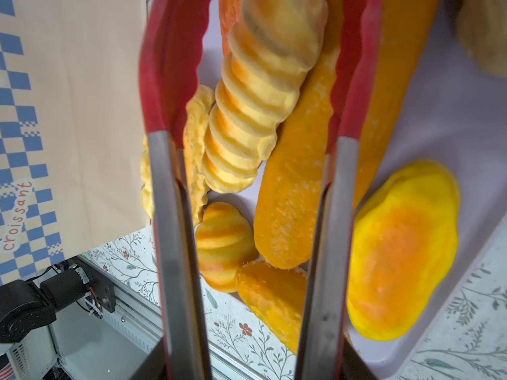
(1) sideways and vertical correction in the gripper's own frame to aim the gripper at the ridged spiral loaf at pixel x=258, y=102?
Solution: 4 mm right / 74 mm up
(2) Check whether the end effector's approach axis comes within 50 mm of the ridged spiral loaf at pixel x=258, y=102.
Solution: no
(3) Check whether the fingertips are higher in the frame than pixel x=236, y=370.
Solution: yes
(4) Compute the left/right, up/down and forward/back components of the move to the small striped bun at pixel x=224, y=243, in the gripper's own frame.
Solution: 26 mm left / 46 mm down / 105 mm forward
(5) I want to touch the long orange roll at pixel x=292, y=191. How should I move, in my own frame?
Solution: 26 mm right / 24 mm up / 65 mm forward
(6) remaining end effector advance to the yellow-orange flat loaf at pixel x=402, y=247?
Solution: 44 mm
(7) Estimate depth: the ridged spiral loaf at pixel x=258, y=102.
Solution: 124 mm
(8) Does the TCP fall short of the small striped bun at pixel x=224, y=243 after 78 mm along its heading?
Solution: yes
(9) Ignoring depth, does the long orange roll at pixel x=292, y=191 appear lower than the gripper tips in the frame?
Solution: no
